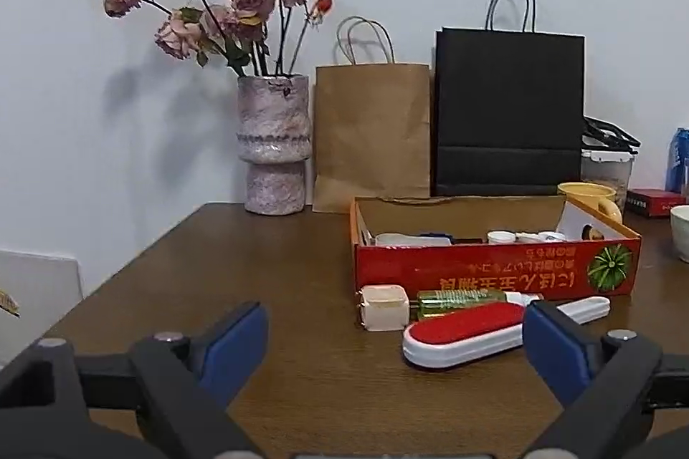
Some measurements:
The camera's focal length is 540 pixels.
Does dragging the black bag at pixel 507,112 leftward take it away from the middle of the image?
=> No.
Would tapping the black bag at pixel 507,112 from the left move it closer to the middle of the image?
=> No.
